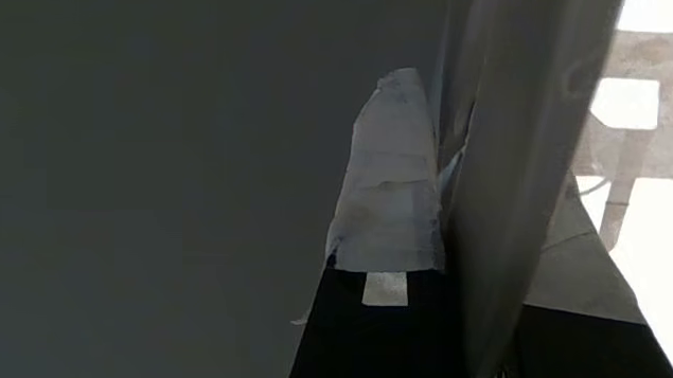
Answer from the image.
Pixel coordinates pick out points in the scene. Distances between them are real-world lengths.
Operator: Please give distance of point column 617, row 149 from point column 657, row 190.
Robot: 66 mm
Operator: Say how far point column 642, row 155 is from point column 644, row 99.
Robot: 69 mm
Operator: Is it the case that point column 665, row 210 is closer to the camera than point column 644, row 99? Reply YES or NO.
Robot: NO
Operator: Please tell me the depth of point column 657, row 190 as seen from the camera.
Robot: 594 mm
Operator: what is distance of point column 642, row 155 to the camera
Robot: 564 mm
Operator: Please report the distance between the lens and point column 645, row 255.
Robot: 675 mm
Operator: I'd like the distance from the camera to point column 617, row 149.
Robot: 566 mm
